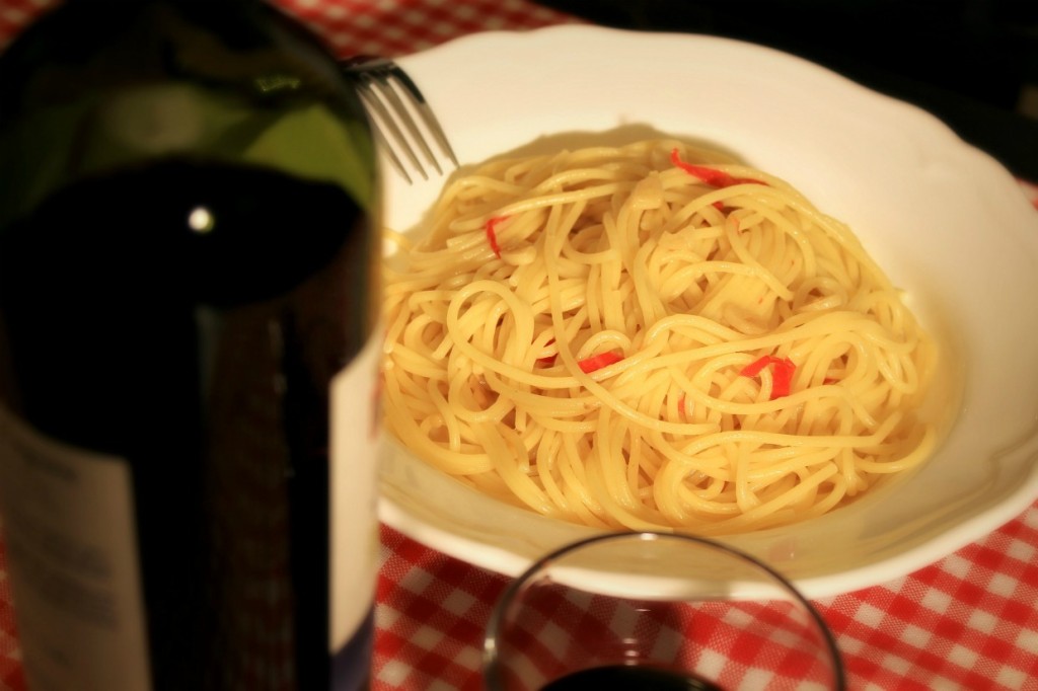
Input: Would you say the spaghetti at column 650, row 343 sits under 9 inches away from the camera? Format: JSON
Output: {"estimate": false}
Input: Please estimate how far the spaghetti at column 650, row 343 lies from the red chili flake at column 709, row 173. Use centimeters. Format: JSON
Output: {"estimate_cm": 7.0}
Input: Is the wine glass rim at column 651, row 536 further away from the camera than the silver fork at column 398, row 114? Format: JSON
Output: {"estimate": false}
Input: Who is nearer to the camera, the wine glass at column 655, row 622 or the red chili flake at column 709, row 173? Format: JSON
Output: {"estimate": "wine glass"}
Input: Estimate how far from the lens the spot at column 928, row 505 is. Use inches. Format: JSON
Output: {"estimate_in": 17.0}
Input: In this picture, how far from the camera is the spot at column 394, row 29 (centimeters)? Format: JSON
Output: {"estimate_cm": 64.8}
